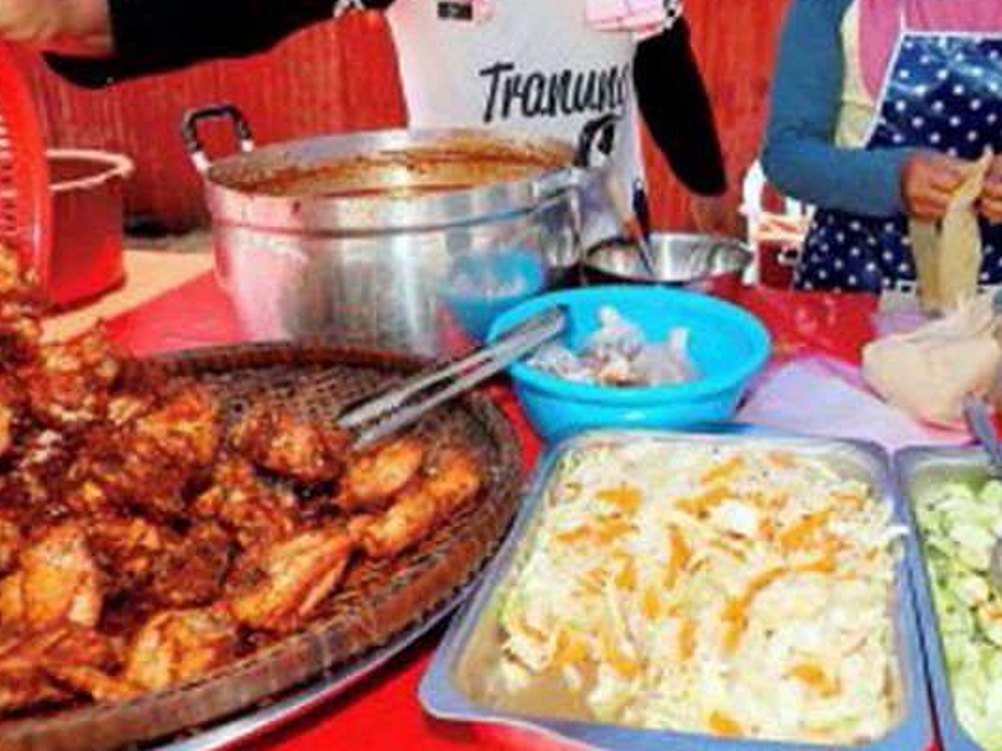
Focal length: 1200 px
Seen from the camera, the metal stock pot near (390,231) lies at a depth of 1.009 m.
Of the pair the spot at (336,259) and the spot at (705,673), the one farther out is the spot at (336,259).
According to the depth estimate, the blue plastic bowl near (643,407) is 1.016 m from the camera.
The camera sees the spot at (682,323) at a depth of 1.181 m.
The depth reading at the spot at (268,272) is 1.047 m.
